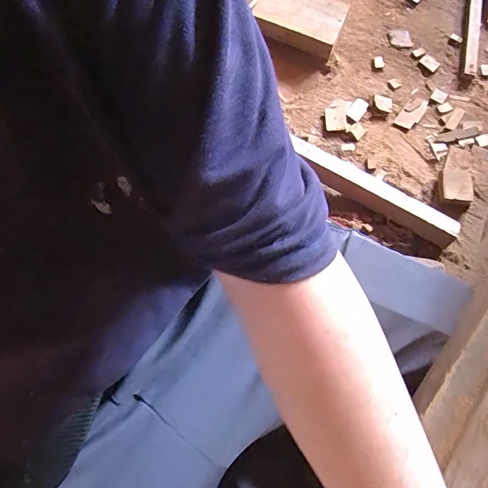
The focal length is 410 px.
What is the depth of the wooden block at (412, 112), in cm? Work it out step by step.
Edge pixels: (423, 98), (400, 129)
True size ~ 7.5 cm
Size in pixels = sqrt((423 - 400)**2 + (129 - 98)**2) = 39 px
Depth = focal length * true size / size in pixels = 410 * 7.5 / 39 = 78.8 cm
